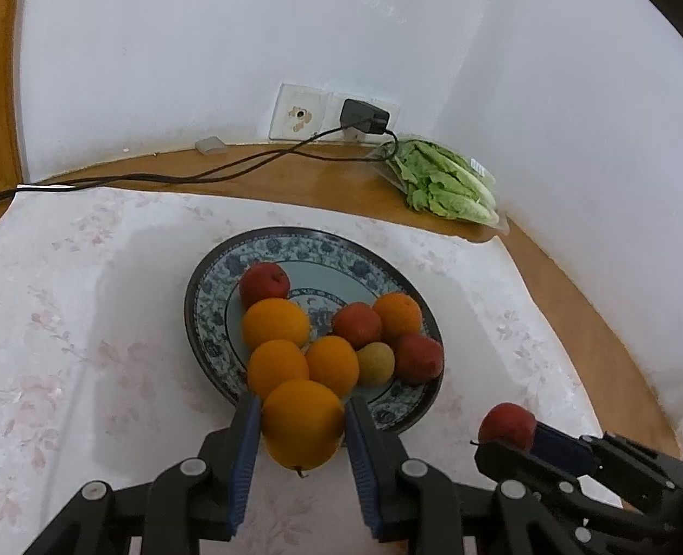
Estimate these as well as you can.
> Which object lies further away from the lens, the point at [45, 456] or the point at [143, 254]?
The point at [143, 254].
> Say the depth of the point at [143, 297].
18.9 centimetres.
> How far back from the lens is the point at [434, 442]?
18.8 centimetres.
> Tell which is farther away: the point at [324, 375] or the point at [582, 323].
The point at [582, 323].
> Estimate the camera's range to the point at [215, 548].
10.3 centimetres.
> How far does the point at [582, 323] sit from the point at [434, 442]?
42.1 centimetres.
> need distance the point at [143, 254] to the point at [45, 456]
16.1 centimetres.
